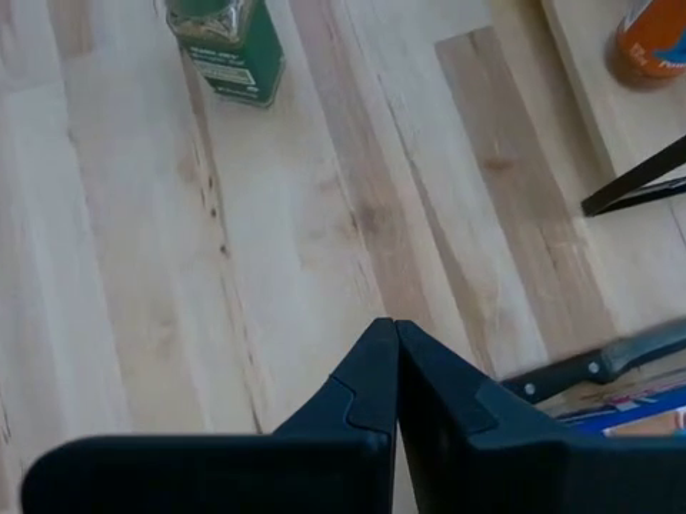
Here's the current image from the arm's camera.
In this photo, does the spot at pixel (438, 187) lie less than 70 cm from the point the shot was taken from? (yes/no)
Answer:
Yes.
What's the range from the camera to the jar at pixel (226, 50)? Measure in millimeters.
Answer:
The jar at pixel (226, 50) sits 263 mm from the camera.
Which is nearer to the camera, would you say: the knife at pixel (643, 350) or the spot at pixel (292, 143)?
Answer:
Between the knife at pixel (643, 350) and the spot at pixel (292, 143), the one closer to the camera is the knife at pixel (643, 350).
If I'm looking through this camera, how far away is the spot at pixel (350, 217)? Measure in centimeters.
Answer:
The depth of the spot at pixel (350, 217) is 30.6 cm.
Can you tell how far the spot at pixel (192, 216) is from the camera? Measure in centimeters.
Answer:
The depth of the spot at pixel (192, 216) is 31.6 cm.
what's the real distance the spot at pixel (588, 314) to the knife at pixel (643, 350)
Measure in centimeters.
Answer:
From the spot at pixel (588, 314) to the knife at pixel (643, 350) it is 3.6 cm.
